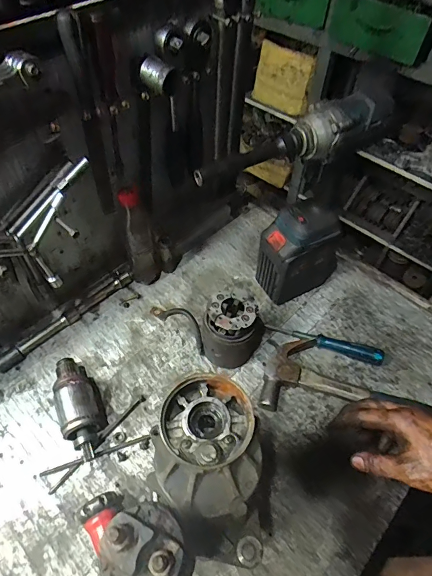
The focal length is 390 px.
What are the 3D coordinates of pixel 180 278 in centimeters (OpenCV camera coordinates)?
(-6.7, -1.8, 72.1)

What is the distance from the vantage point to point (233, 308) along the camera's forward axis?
0.55 meters

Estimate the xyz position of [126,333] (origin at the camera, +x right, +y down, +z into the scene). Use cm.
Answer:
(-15.1, 7.6, 64.6)

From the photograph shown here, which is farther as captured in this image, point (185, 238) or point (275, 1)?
point (275, 1)

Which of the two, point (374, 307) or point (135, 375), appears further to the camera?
point (374, 307)

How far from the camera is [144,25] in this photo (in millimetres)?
476

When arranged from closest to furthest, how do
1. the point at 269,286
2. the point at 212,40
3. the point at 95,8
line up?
the point at 95,8, the point at 212,40, the point at 269,286

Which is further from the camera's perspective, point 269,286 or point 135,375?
point 269,286

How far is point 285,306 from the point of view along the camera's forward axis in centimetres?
68.9

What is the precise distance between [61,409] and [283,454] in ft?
1.02

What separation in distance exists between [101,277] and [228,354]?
0.942 ft

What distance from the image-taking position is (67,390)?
0.54m

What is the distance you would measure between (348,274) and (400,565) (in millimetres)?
459

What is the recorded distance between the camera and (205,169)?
71.9 centimetres

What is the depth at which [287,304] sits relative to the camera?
0.69 meters

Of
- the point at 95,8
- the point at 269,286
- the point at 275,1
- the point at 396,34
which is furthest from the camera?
the point at 275,1

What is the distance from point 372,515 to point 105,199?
1.880 ft

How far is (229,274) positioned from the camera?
0.73m

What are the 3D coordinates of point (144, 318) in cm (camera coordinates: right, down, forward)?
(-12.4, 5.2, 66.4)

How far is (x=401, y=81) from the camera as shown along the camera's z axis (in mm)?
1238

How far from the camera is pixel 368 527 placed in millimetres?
484

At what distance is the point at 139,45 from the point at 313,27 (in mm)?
1062

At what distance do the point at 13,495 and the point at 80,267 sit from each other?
1.143 ft
